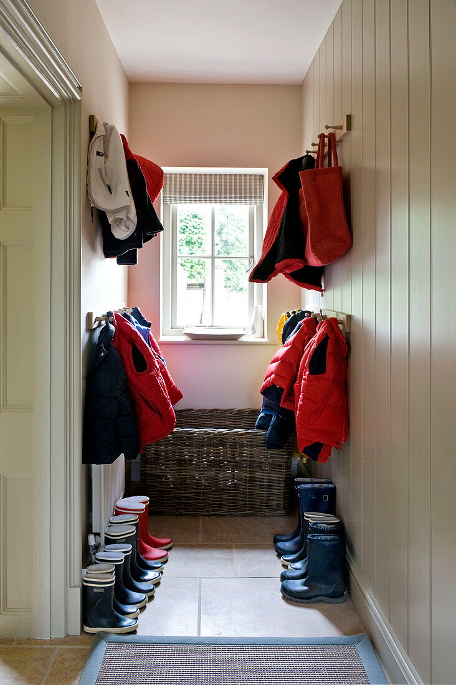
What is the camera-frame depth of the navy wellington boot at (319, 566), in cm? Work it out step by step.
Opposite edges: (314, 522), (314, 603)
Physical size across the line of sight ≈ 32.9 cm
Apparent size = 603 - 522 = 81 px
Focal length ≈ 580 px
Distance = focal length × physical size / apparent size = 580 × 32.9 / 81 = 235.6 cm
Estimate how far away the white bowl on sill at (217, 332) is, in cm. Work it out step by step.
Opposite edges: (183, 333), (245, 333)
Physical size across the line of sight ≈ 39.1 cm
Apparent size = 245 - 183 = 62 px
Distance = focal length × physical size / apparent size = 580 × 39.1 / 62 = 365.8 cm
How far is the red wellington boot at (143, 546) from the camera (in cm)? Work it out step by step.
Opposite edges: (120, 500), (166, 561)
Physical size across the line of sight ≈ 35.5 cm
Apparent size = √((166 - 120)² + (561 - 500)²) = 76 px
Distance = focal length × physical size / apparent size = 580 × 35.5 / 76 = 270.9 cm
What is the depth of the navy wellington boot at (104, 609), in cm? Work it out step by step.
Opposite edges: (111, 574), (111, 633)
Physical size across the line of sight ≈ 21.7 cm
Apparent size = 633 - 574 = 59 px
Distance = focal length × physical size / apparent size = 580 × 21.7 / 59 = 213.3 cm
